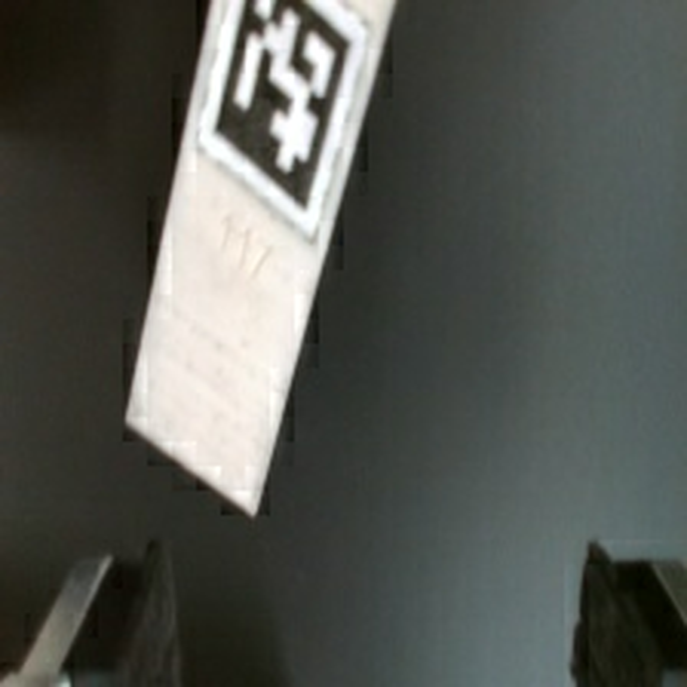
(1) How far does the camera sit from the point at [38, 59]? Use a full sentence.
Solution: In this image, the depth of the point at [38, 59] is roughly 4.8 inches.
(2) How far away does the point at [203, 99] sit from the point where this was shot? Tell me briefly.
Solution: The scene depth at the point at [203, 99] is 3.6 inches.
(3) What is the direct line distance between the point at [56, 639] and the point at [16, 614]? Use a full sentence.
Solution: Measured in 3D, the distance from the point at [56, 639] to the point at [16, 614] is 4.2 inches.
